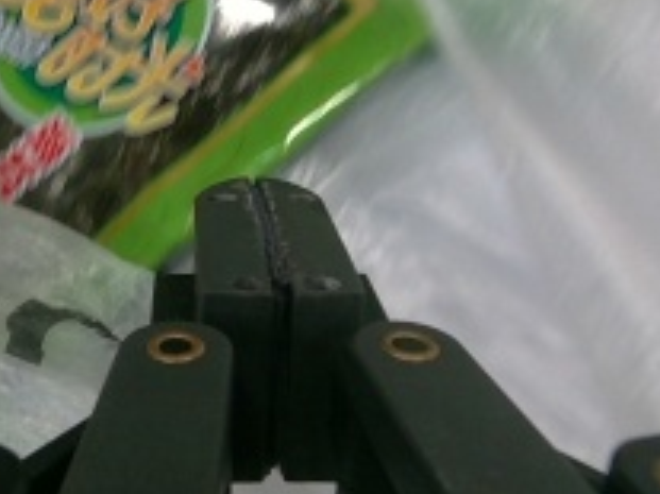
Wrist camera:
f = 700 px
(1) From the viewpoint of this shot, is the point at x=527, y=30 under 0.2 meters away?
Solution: yes
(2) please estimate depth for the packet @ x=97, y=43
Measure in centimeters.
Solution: Roughly 13.5 centimeters from the viewpoint.
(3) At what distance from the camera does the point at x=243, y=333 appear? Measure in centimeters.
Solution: Estimated at 7.8 centimeters.
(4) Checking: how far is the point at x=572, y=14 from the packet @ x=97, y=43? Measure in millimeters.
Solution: Just about 94 millimeters.
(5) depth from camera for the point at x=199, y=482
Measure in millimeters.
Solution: 54 millimeters, roughly.
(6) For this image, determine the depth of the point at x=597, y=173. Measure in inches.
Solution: 5.2 inches from the camera.
